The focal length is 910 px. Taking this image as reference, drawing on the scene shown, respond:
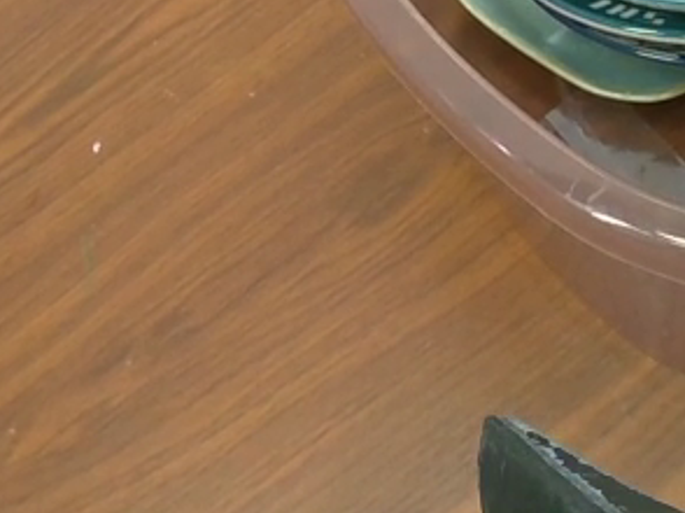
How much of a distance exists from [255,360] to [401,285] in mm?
70

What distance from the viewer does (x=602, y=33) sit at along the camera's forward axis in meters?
0.34

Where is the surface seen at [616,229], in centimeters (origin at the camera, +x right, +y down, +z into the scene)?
(5.9, -0.6, 20.2)

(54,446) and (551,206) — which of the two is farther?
(54,446)

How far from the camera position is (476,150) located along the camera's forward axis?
0.23 m

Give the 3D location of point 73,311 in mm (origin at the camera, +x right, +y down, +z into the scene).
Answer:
(-130, 26, 429)

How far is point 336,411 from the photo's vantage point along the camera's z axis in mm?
369

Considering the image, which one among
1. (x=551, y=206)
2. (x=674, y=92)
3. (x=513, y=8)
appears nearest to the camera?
(x=551, y=206)

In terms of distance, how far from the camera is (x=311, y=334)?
388 mm

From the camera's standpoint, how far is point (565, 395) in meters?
0.35

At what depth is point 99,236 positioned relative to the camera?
1.460 ft

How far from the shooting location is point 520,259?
1.236 feet

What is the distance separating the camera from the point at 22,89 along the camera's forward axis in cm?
50.9

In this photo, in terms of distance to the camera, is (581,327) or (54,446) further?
(54,446)

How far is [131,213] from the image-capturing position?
17.52 inches

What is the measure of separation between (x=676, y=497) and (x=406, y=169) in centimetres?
17.6

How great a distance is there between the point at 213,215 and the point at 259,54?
0.09 meters

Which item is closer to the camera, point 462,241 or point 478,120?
point 478,120

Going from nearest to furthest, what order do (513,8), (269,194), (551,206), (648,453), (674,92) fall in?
(551,206)
(648,453)
(674,92)
(513,8)
(269,194)

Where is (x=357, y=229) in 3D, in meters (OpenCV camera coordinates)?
(0.006, -0.012, 0.405)

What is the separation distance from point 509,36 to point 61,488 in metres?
0.27

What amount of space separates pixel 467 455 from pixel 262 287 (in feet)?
0.39

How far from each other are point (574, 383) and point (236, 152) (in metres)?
0.19
